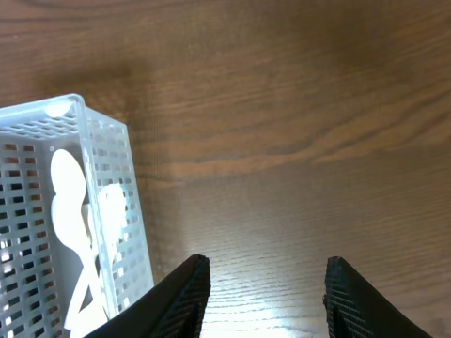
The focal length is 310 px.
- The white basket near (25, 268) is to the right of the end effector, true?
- No.
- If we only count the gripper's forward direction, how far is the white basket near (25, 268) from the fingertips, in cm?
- Approximately 16.0 centimeters.
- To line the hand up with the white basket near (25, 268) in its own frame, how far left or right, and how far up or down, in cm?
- Left by 24.2 centimeters, down by 14.6 centimeters.
